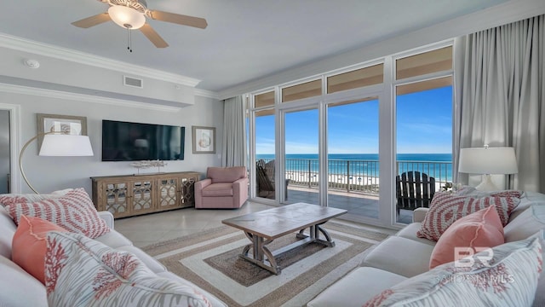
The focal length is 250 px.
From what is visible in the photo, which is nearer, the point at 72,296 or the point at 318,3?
the point at 72,296

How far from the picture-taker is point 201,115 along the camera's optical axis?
6.00 meters

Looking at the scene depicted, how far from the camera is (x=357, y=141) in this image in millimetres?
4297

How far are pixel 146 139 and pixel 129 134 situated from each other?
0.32 m

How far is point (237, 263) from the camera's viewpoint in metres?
2.52

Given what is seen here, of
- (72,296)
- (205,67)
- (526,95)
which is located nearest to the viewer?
(72,296)

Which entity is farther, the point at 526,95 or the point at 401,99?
the point at 401,99

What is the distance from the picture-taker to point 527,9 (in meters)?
2.48

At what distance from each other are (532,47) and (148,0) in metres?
3.88

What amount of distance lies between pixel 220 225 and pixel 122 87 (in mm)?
2885

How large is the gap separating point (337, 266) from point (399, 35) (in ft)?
9.90

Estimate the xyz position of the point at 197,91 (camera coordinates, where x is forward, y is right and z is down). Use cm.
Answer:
(590, -177, -146)

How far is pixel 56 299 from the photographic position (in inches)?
24.9

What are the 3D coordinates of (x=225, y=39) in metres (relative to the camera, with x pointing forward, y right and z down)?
(3.36, -0.64, -1.53)

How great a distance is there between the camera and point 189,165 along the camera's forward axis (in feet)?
19.0

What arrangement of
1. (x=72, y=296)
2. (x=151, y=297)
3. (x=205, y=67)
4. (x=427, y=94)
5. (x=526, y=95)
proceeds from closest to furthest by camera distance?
(x=151, y=297), (x=72, y=296), (x=526, y=95), (x=427, y=94), (x=205, y=67)

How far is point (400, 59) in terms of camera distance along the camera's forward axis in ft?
11.8

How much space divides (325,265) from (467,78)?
8.80ft

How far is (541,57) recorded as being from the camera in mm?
2459

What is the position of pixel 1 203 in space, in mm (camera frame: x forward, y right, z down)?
(1803, -1964, 361)

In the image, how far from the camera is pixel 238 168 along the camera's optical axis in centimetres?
550

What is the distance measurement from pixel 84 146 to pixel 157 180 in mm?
2242
